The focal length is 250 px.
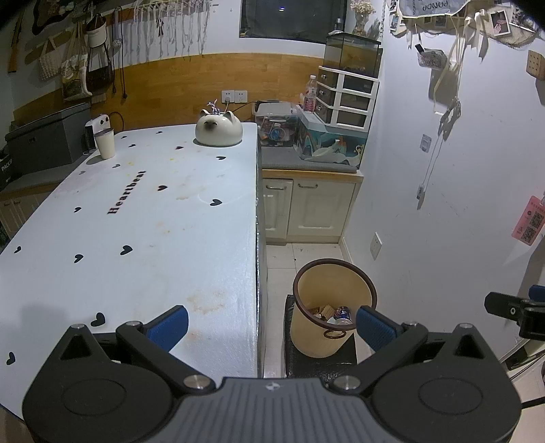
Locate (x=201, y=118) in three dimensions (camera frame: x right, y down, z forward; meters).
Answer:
(-0.258, -0.464, 0.797)

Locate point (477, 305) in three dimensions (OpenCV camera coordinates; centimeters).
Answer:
(53.8, 15.1, 49.7)

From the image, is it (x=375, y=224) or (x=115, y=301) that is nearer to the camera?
(x=115, y=301)

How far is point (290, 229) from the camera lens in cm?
152.0

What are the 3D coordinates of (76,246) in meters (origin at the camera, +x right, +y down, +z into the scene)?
(-0.426, -0.004, 0.430)

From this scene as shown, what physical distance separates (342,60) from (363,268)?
1.045 meters

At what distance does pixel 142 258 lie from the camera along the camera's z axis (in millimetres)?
422

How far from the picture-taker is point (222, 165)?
713 mm

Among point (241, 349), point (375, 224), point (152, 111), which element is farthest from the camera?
point (152, 111)

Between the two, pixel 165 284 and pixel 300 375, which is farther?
pixel 300 375

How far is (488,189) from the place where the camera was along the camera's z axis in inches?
18.05

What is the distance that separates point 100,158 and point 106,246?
1.895 ft

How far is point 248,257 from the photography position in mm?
441

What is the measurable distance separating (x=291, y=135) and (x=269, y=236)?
61.4 centimetres

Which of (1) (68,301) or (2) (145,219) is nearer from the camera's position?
(1) (68,301)

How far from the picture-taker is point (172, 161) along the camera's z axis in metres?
0.732

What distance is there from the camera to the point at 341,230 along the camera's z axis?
1553 mm

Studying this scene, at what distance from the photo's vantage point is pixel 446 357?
0.201ft

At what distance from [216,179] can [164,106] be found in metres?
1.285

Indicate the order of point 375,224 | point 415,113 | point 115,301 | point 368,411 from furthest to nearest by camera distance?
1. point 375,224
2. point 415,113
3. point 115,301
4. point 368,411

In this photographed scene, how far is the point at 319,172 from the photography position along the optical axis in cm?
125.0

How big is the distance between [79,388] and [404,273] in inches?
39.79

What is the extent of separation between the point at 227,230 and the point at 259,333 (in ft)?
0.729
